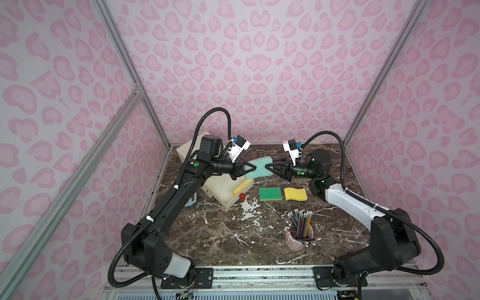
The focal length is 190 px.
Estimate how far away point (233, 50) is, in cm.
85.3
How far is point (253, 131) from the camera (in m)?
1.21
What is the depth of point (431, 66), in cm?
70.2
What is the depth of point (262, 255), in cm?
81.1
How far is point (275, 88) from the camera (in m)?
0.99
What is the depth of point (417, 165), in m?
0.77
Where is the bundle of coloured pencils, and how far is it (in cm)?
(298, 222), 77.7 cm
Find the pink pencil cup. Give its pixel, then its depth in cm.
(293, 245), 82.5 cm
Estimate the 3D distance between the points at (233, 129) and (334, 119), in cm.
62.5
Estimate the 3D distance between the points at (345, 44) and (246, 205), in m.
0.87
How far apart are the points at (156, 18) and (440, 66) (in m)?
1.09
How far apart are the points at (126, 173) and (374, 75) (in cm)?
129.7
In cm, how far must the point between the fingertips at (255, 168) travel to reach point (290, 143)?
16.3
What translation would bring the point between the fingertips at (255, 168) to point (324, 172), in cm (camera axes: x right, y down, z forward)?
23.5, 1.2, -7.1
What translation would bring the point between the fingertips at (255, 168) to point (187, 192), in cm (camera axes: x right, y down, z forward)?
-19.1, 5.5, -21.0
